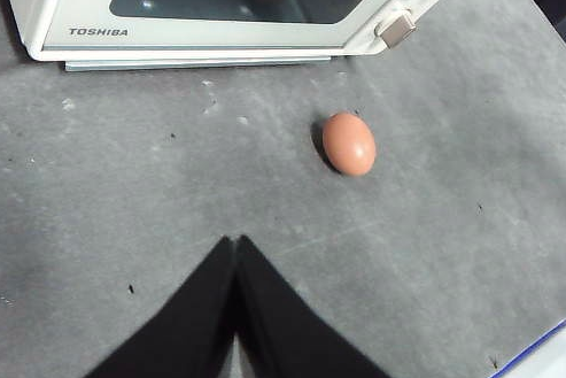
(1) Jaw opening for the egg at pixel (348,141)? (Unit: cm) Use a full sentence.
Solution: The real width of the egg at pixel (348,141) is roughly 4.7 cm.
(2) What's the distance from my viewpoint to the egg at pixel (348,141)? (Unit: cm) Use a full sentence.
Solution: From where the picture was taken, the egg at pixel (348,141) is about 46.2 cm away.
